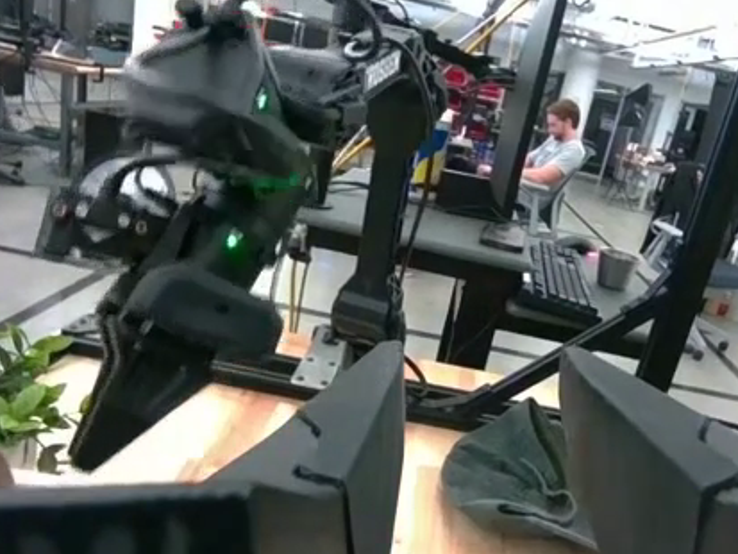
Now find how far the surface at (583, 261) is from the surface at (83, 354).
Answer: Approximately 1.1 m.
How much distance separates the camera from the surface at (583, 261)?
Answer: Approximately 1.3 m.
Distance of the surface at (170, 242) relative to the surface at (79, 277)?
Answer: Approximately 2.9 m.
Which of the surface at (170, 242) and the surface at (572, 79) is the camera farther from?
Answer: The surface at (572, 79).
